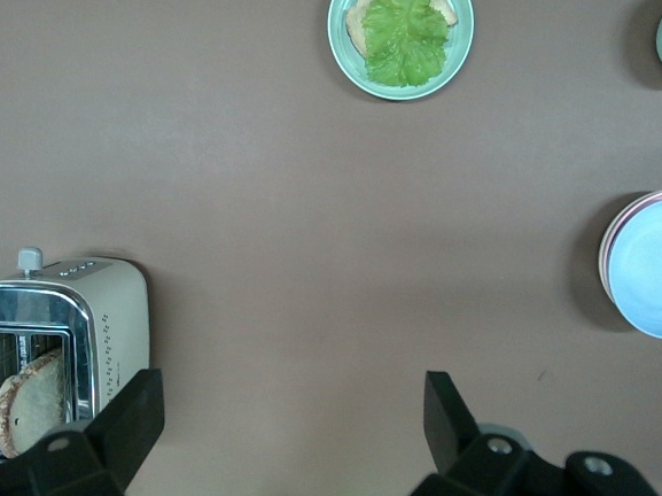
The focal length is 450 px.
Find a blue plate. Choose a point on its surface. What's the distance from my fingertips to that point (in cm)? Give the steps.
Where the fingertips would meet: at (293, 398), depth ≈ 16.4 cm
Blue plate: at (647, 253), depth ≈ 64.4 cm
Ahead = object depth − fingertip depth = 64.4 − 16.4 = 48.0 cm
Right of the fingertips ≈ 48.7 cm
Down from the fingertips ≈ -2.8 cm
Straight-line distance = √(ahead² + right² + down²) = √(48.0² + 48.7² + (-2.8)²) = 68.4 cm
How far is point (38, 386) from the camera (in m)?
0.491
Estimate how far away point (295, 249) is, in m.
0.655
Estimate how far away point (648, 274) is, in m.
0.646
